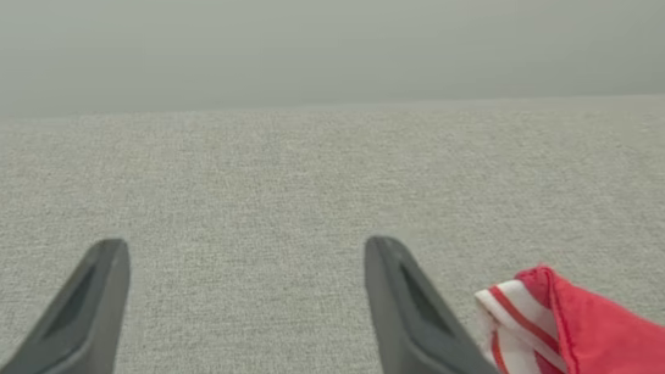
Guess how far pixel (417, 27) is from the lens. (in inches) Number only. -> 27.4
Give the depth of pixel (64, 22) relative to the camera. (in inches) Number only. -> 24.4
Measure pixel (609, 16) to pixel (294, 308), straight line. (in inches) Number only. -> 24.1
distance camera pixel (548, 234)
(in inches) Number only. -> 12.8
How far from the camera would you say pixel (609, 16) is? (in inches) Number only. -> 28.7
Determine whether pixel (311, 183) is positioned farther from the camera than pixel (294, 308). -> Yes
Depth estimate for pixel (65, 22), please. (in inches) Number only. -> 24.4
